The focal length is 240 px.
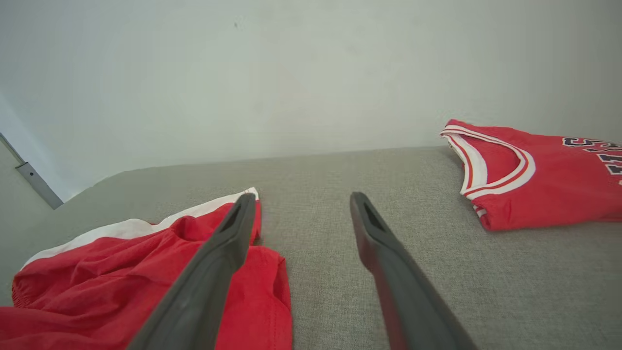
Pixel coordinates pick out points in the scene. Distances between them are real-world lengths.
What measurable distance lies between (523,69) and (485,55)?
0.071 m

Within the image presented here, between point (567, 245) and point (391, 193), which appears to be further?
point (391, 193)

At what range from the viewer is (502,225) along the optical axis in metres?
0.194

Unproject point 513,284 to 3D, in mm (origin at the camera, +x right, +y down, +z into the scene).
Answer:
(146, 80, 164)

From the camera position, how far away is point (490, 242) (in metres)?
0.195

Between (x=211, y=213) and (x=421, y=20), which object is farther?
(x=421, y=20)

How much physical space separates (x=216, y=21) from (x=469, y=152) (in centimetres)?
50.1

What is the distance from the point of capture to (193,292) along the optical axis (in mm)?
62

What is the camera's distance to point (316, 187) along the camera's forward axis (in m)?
0.309

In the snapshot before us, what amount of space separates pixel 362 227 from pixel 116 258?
0.235m

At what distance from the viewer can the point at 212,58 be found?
1.660 feet

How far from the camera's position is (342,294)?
7.23 inches

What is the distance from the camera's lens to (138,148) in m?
0.696

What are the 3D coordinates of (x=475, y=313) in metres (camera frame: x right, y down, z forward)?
(0.111, 0.094, 0.155)

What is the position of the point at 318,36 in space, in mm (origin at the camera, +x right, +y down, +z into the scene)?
(15, -253, 440)

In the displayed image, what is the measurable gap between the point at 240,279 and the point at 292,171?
194mm

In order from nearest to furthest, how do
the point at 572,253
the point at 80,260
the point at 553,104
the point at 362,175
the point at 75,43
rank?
the point at 572,253
the point at 80,260
the point at 362,175
the point at 553,104
the point at 75,43

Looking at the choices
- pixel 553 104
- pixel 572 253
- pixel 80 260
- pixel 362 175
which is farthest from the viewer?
pixel 553 104

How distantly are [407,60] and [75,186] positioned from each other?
1217 millimetres

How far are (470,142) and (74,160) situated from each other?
3.806ft

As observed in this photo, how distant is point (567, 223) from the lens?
18.6 centimetres

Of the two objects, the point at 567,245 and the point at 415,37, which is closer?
the point at 567,245

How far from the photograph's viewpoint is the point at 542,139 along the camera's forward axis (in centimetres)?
27.6
